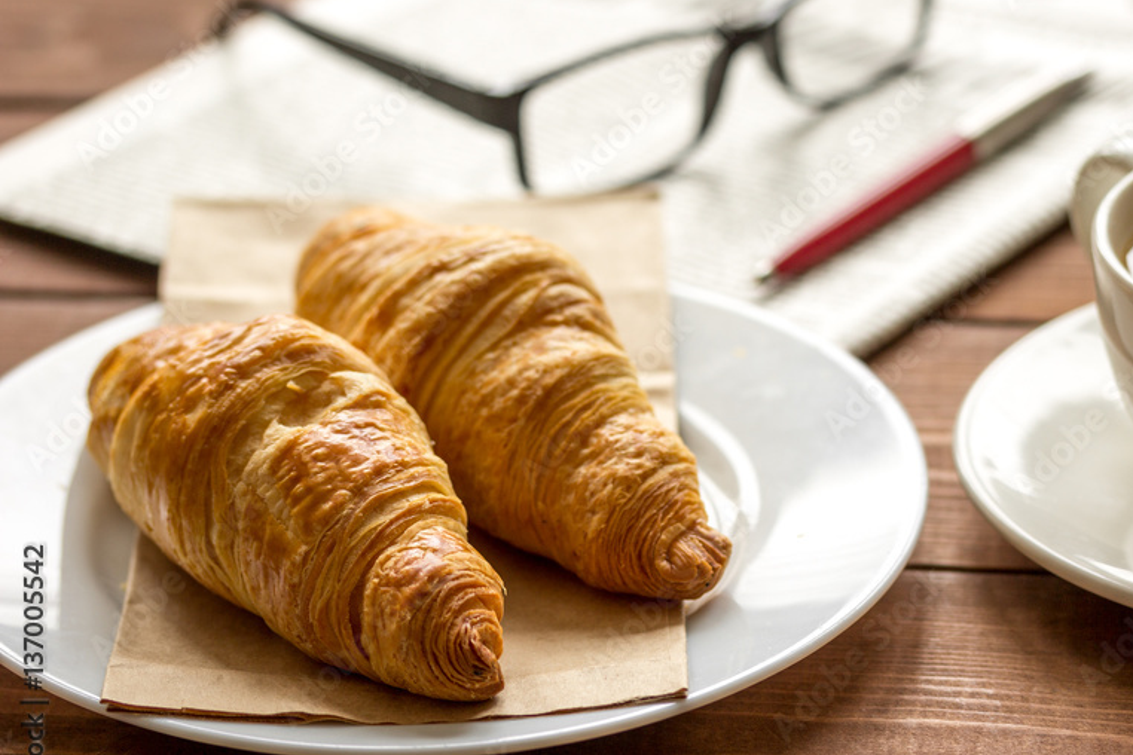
- distance camera the golden brown croissant at (x=521, y=396)
Roughly is fine.
- approx. 0.47 m
- how far is the red pen barrel at (x=880, y=207) from the pen at (x=934, y=167) in real life
Roughly is fine.
- approx. 0.02 m
- Find the distance between the golden brown croissant at (x=521, y=396) and the brown parchment paper at (x=540, y=592). Roughly is fine.
- approx. 0.04 m
- What's the distance from my viewpoint to the pen? Roughly is fine.
- approx. 0.61 m
